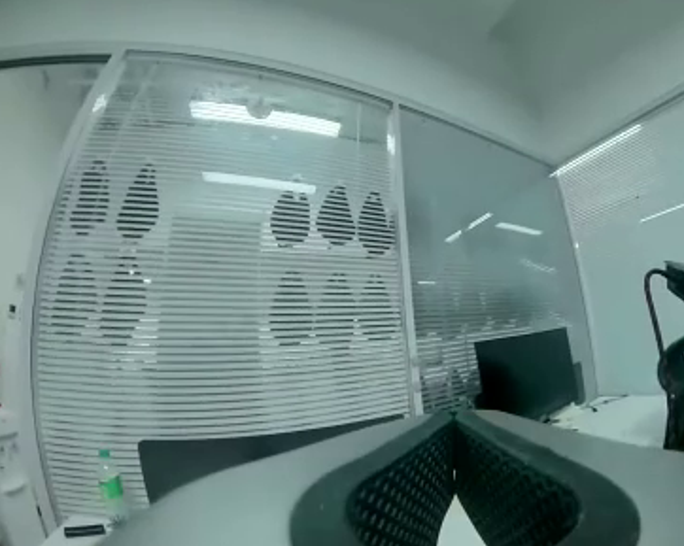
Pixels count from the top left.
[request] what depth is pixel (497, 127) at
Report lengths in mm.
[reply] Depth: 1441 mm.
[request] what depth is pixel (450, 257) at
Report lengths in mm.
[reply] Depth: 1144 mm.
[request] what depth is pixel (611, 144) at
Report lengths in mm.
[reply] Depth: 1099 mm.
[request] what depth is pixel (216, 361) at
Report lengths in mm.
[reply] Depth: 873 mm.
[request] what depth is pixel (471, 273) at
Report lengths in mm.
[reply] Depth: 1152 mm.
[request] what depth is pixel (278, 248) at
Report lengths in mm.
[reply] Depth: 1013 mm.
